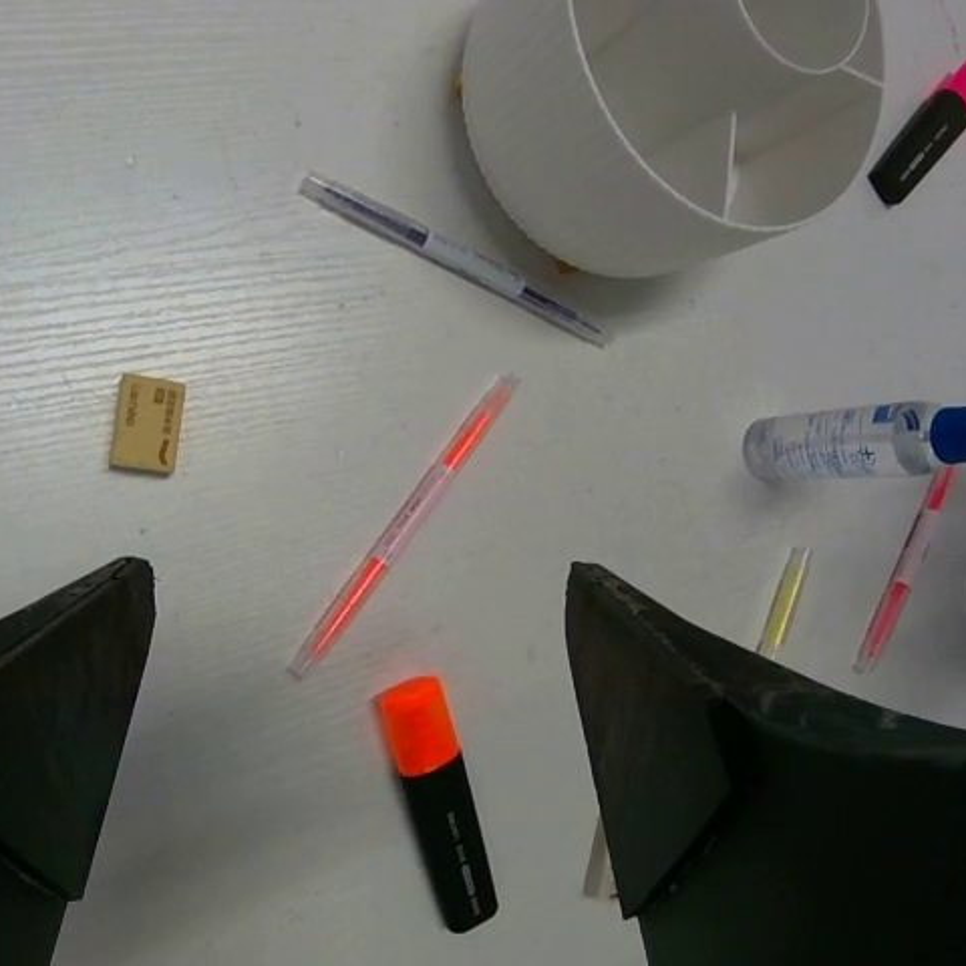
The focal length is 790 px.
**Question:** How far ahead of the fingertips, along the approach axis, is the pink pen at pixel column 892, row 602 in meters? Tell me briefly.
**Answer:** Close to 0.145m.

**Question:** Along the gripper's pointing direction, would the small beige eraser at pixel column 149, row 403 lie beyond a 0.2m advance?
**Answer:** No

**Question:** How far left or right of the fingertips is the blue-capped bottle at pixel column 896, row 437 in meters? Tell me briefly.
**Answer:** Estimate: 0.218m right.

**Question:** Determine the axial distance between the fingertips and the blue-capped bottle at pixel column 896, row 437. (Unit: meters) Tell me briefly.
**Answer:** 0.144m in the pointing direction.

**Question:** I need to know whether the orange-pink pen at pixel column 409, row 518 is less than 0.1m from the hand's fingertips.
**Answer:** No

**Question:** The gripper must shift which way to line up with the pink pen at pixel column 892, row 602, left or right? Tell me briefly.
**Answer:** My answer: right.

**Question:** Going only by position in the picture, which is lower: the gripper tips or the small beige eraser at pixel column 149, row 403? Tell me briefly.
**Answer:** In the picture, the gripper tips appear lower than the small beige eraser at pixel column 149, row 403.

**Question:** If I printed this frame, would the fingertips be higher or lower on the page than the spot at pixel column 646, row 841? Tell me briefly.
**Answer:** In the frame, the fingertips appear higher than the spot at pixel column 646, row 841.

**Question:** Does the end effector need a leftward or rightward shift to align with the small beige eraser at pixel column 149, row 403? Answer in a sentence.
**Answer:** For the small beige eraser at pixel column 149, row 403, it's left.

